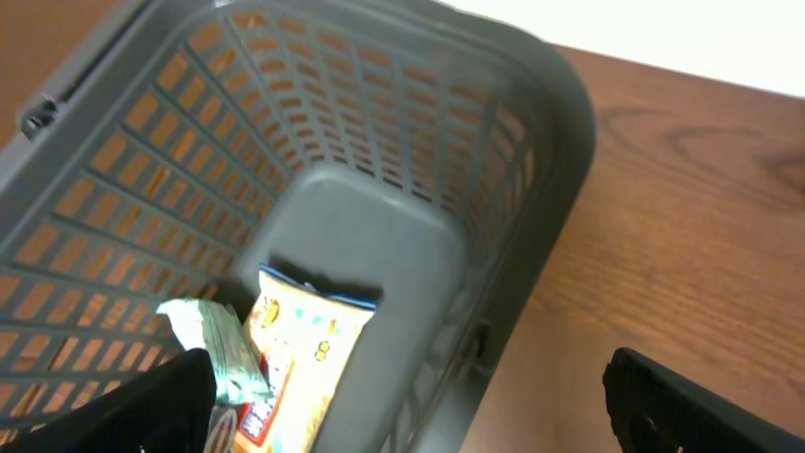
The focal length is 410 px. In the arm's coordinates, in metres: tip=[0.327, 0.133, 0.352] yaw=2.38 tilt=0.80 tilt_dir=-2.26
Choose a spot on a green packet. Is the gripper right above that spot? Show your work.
Green packet: pixel (205, 325)
Spot straight below the gripper: (427, 370)
Gap right in the image ≈ -0.199 m
Gap up in the image ≈ 0.037 m
Image right, in the arm's axes = (cos(yaw), sin(yaw)) = (cos(2.38), sin(2.38)) = (-0.724, 0.690)
Image up, in the arm's axes = (-sin(yaw), cos(yaw)) = (-0.690, -0.724)
Move = gap right · image right + gap up · image up = -0.199 · (-0.724, 0.690) + 0.037 · (-0.690, -0.724) = (0.119, -0.164) m
New position = tip + move = (0.327, 0.133) + (0.119, -0.164) = (0.446, -0.031) m
Length of the move = √(0.119² + (-0.164)²) = 0.203 m
Lined up (within 0.02 m)? 0.203 ≥ 0.02, so no
